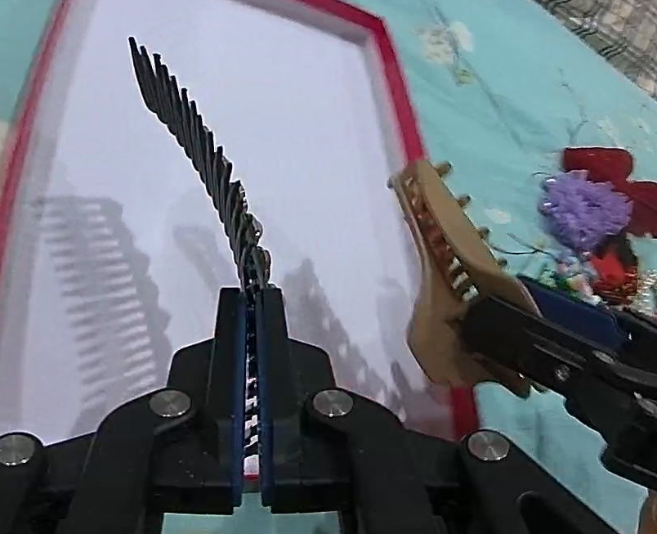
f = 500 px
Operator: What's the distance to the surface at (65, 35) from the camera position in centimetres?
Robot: Maybe 21.3 cm.
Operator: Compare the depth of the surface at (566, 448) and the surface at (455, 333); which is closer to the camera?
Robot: the surface at (455, 333)
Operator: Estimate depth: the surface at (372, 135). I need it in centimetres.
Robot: 31.1 cm.
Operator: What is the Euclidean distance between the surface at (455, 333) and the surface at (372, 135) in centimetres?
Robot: It's about 17.4 cm.
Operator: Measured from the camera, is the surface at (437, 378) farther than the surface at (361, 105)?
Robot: No.
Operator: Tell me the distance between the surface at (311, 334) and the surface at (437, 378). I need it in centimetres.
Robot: Close to 7.5 cm.
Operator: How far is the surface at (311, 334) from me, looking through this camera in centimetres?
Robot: It's about 23.6 cm away.
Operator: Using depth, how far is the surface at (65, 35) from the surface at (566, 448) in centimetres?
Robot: About 38.2 cm, straight-line.
